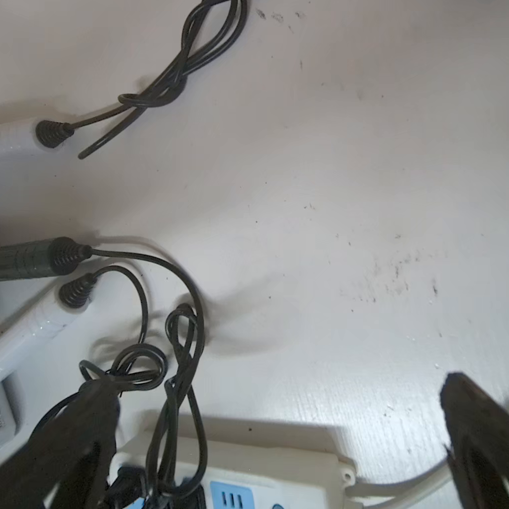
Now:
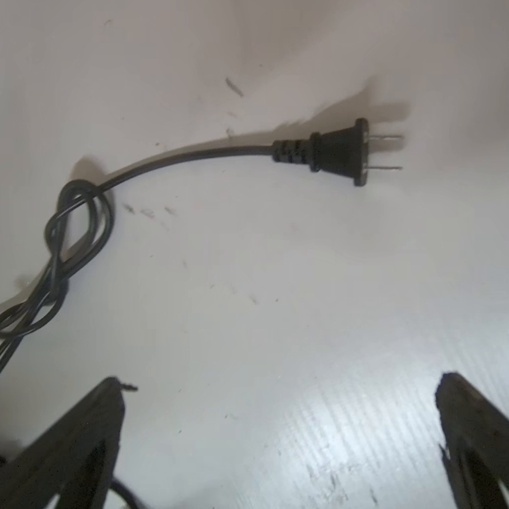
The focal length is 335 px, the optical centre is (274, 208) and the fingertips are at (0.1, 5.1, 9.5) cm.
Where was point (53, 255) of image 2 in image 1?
[183, 48]
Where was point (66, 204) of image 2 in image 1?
out of view
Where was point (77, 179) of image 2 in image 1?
out of view
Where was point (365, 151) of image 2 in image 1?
out of view
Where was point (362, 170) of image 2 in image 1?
out of view
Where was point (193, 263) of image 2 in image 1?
[310, 62]
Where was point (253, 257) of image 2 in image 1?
[370, 55]
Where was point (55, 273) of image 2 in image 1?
[180, 64]
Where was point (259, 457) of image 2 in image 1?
[327, 246]
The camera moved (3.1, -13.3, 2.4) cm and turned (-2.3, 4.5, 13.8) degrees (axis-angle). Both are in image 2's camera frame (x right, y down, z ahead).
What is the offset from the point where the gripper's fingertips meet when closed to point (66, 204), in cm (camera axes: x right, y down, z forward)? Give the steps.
Match in image 1: out of view, so can't triangulate
Depth: about 21.9 cm
Right of the camera = (x - centre x) * depth / focal length = (66 - 274) * 21.9 / 335 = -13.6 cm
Down from the camera = (y - centre y) * depth / focal length = (204 - 208) * 21.9 / 335 = -0.3 cm
From the fingertips = (right, down, depth) - fingertips = (-13.6, -0.3, 21.9) - (0.1, 5.1, 9.5) = (-13.7, -5.4, 12.4) cm
Between the fingers? no
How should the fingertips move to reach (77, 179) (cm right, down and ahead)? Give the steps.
Match in image 1: out of view, so can't triangulate
Depth: about 21.5 cm
Right of the camera: about -12.7 cm
Down from the camera: about -1.7 cm
From the fingertips = (right, down, depth) - fingertips = (-12.7, -1.7, 21.5) - (0.1, 5.1, 9.5) = (-12.8, -6.8, 12.0) cm
Between the fingers? no
